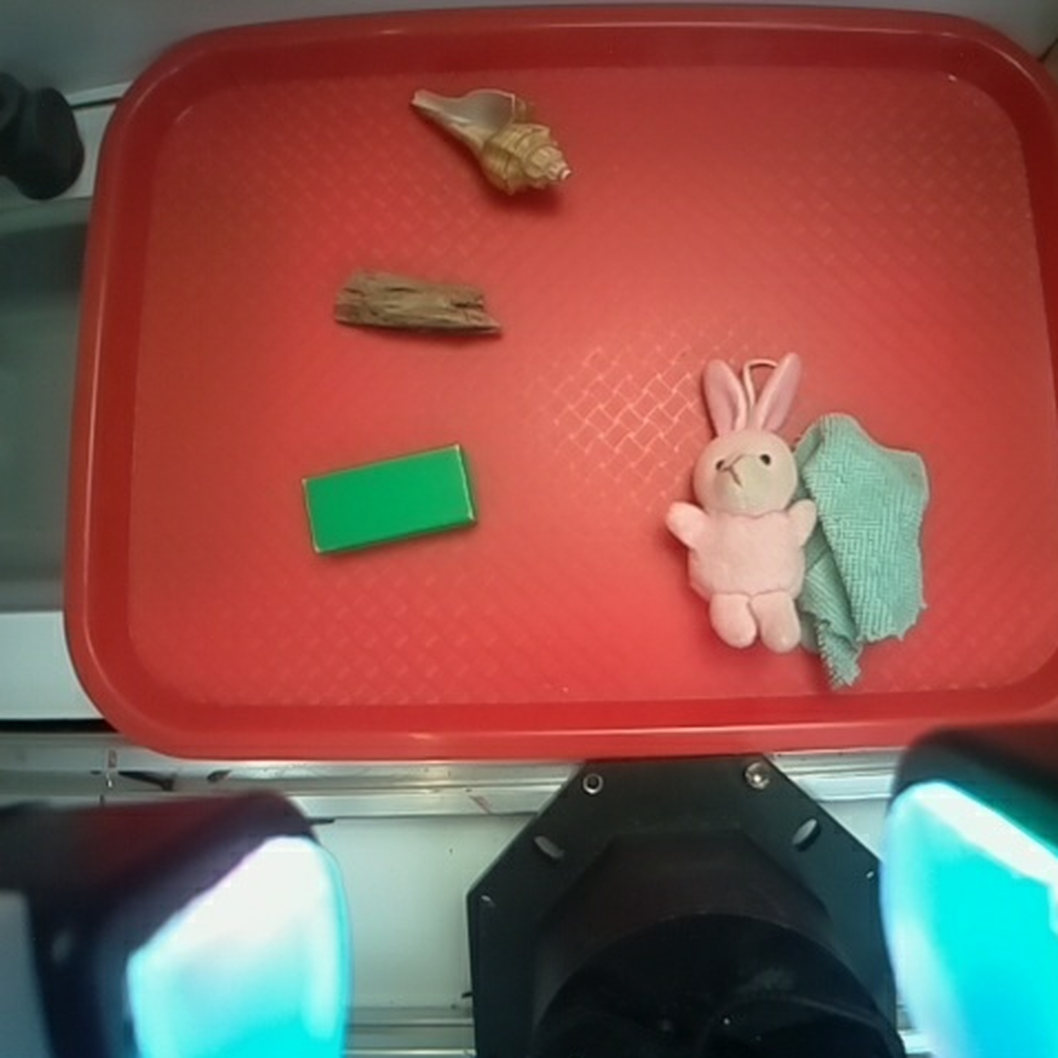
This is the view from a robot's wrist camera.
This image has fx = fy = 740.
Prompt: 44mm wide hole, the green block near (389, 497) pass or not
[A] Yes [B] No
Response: [A]

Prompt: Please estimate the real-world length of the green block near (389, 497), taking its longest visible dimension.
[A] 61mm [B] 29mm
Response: [A]

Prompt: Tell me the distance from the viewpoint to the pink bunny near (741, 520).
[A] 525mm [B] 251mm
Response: [B]

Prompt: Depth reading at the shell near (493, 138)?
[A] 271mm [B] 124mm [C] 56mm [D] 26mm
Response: [A]

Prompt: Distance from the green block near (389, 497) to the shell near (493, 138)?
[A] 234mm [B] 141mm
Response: [B]

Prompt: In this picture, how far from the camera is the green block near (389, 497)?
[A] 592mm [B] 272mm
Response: [B]

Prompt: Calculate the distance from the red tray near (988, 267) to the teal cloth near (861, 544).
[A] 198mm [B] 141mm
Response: [B]

